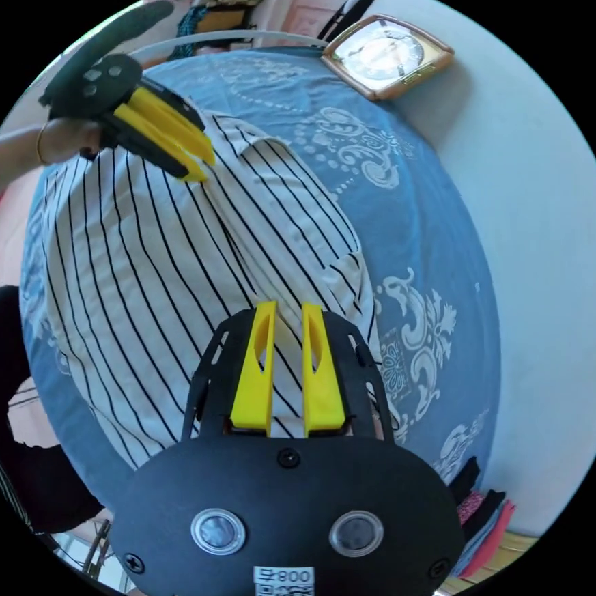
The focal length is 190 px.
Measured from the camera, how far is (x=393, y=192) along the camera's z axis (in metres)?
0.343

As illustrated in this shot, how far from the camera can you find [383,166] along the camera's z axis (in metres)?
0.353

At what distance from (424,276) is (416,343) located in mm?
131

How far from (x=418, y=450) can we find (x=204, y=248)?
21.68 inches

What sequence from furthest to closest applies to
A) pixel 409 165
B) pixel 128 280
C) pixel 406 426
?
pixel 409 165, pixel 406 426, pixel 128 280

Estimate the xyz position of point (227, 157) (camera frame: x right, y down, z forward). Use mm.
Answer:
(-104, -216, 236)

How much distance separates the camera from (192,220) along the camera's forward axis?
0.699 feet

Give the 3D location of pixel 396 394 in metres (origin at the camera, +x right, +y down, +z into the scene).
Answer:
(0.174, 0.164, 0.281)

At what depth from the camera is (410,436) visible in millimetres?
281

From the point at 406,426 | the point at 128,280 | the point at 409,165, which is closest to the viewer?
the point at 128,280

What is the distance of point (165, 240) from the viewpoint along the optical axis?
0.660 feet

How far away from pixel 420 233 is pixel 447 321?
19.6 cm

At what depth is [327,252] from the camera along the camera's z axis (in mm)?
262

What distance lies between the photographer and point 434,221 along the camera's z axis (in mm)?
370

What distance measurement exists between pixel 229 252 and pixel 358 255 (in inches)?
7.06

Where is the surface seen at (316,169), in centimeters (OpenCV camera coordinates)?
(3.4, -22.8, 29.9)

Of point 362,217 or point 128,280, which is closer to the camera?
point 128,280

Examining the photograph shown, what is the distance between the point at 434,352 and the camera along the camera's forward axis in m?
0.318

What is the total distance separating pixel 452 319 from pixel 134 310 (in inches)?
22.44

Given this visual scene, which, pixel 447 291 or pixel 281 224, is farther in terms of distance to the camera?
pixel 447 291

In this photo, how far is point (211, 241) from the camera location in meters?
0.217

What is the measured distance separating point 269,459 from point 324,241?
0.850 ft

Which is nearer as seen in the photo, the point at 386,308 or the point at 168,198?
the point at 168,198
